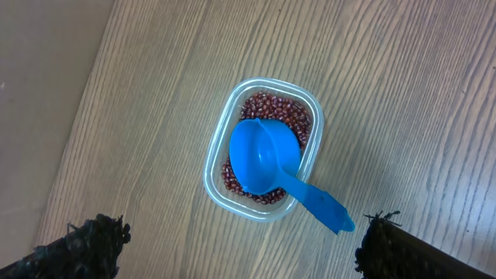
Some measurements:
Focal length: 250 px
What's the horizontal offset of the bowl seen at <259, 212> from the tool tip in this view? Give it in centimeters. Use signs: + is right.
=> 1.4
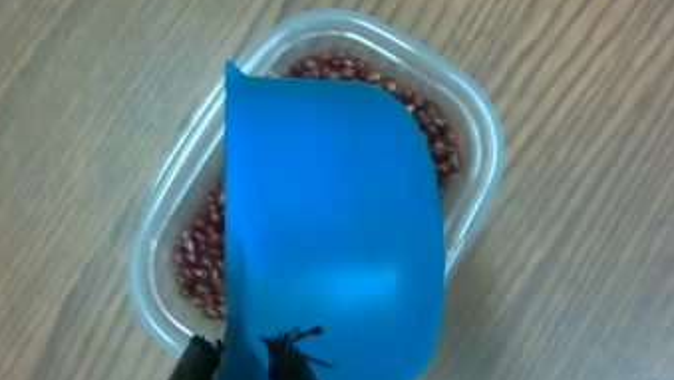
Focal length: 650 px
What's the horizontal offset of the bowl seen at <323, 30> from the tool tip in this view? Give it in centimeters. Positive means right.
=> 2.4
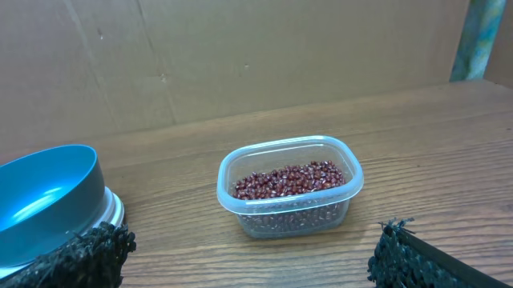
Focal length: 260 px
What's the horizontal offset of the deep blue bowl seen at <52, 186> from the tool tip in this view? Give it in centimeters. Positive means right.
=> -29.3
